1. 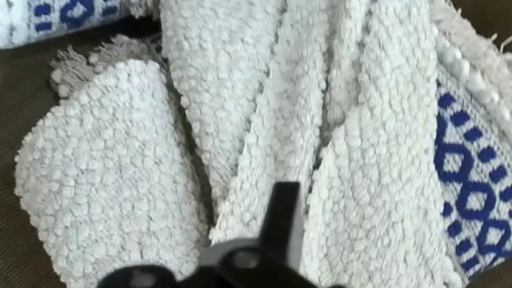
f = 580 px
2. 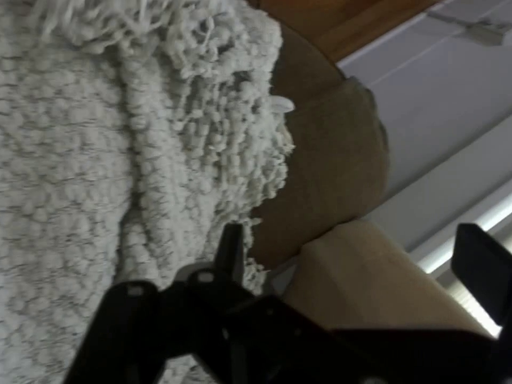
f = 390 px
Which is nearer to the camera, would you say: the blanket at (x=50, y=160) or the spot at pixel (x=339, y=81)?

blanket at (x=50, y=160)

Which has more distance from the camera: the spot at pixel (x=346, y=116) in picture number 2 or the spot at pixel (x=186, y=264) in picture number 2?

spot at pixel (x=346, y=116) in picture number 2

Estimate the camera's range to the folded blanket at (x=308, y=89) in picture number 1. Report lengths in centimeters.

51.2

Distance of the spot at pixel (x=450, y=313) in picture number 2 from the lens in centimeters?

46.2

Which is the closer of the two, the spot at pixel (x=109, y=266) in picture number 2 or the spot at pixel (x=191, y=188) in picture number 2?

spot at pixel (x=109, y=266) in picture number 2

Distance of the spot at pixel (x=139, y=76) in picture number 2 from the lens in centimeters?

29.0

